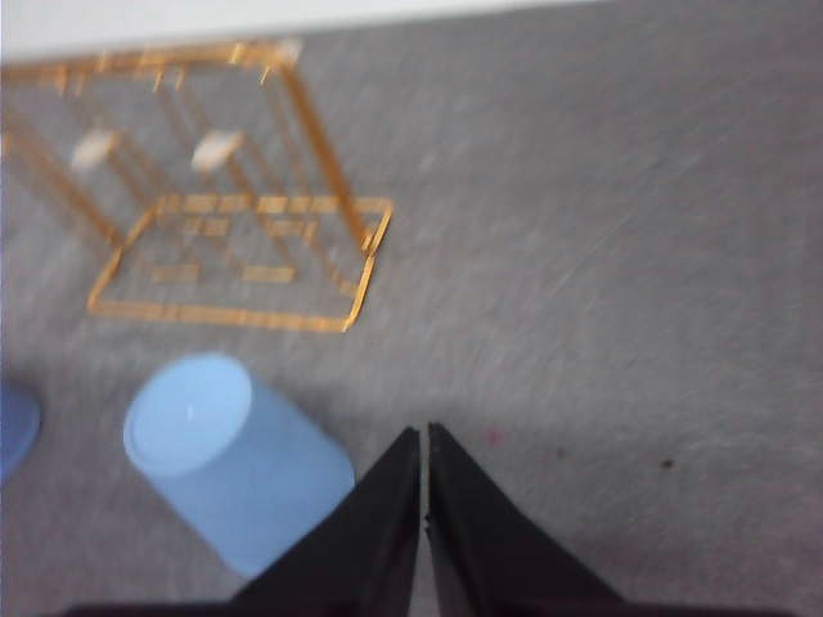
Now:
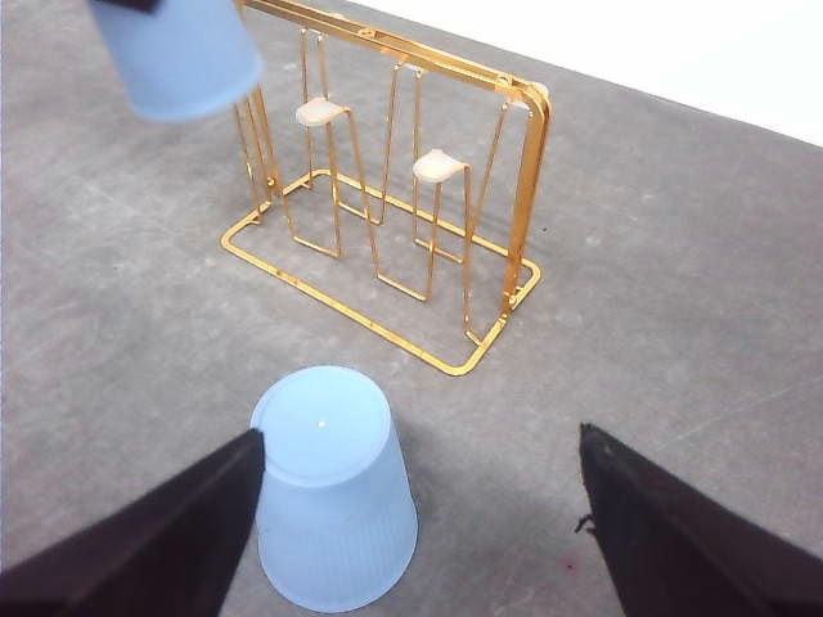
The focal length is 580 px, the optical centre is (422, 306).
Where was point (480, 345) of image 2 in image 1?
[357, 293]
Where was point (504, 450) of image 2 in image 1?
[408, 370]
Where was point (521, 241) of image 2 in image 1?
[341, 186]
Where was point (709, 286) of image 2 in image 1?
[538, 156]
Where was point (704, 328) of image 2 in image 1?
[545, 193]
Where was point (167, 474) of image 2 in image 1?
[112, 529]
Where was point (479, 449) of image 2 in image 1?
[385, 379]
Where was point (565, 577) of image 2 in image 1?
[491, 448]
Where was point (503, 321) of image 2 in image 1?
[370, 264]
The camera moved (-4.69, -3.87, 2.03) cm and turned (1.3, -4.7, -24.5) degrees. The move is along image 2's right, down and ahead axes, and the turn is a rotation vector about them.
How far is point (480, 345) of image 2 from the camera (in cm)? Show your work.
Same point in image 1: (357, 293)
Lens distortion: small
Without the rotation = (357, 293) rotated by (-1.3, 4.7, 24.5) degrees = (412, 290)
Shift in x = 412 - 480 = -68 px
Pixels from centre = 412 - 422 = -10 px
Depth = (focal length * move right - pixels from centre * move ahead) / shift = (580 * (-4.69) - (-10) * 2.03) / (-68) = (-2720.2 - (-20.3)) / (-68) = -2699.9 / (-68) = 39.7 cm
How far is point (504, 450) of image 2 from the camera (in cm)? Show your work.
Same point in image 1: (408, 370)
Lens distortion: small
Without the rotation = (408, 370) rotated by (-1.3, 4.7, 24.5) degrees = (426, 381)
Shift in x = 426 - 504 = -78 px
Pixels from centre = 426 - 422 = 4 px
Depth = (focal length * move right - pixels from centre * move ahead) / shift = (580 * (-4.69) - 4 * 2.03) / (-78) = (-2720.2 - 8.12) / (-78) = -2728.32 / (-78) = 35.0 cm
